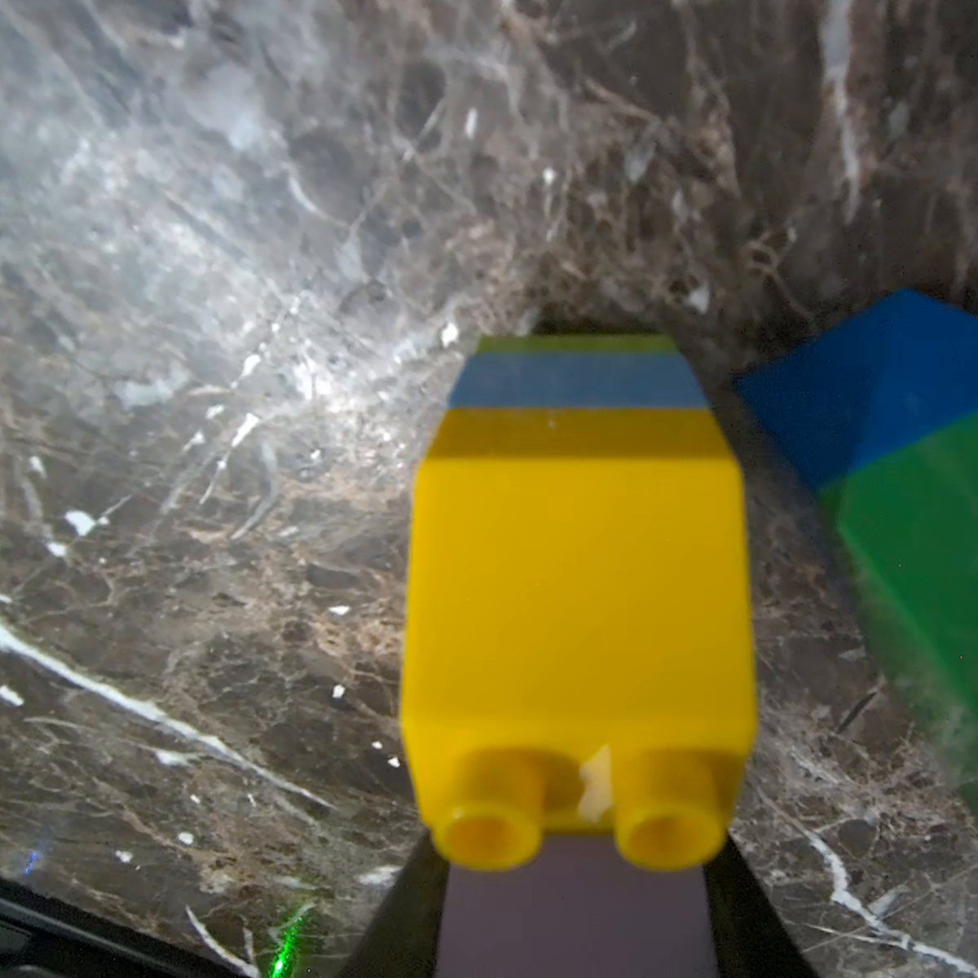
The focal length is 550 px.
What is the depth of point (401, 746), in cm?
15.7
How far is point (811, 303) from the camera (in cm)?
9.7
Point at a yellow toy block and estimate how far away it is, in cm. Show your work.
Position in the image: (576, 684)
Edge pixels: (406, 638), (751, 639)
Span in pixels = sqrt((751 - 406)^2 + (639 - 638)^2) = 345 px
Physical span ≈ 3.2 cm
Distance from the camera = focal length * physical span / span in pixels = 550 * 3.2 / 345 = 5.1 cm
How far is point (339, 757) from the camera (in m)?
0.159
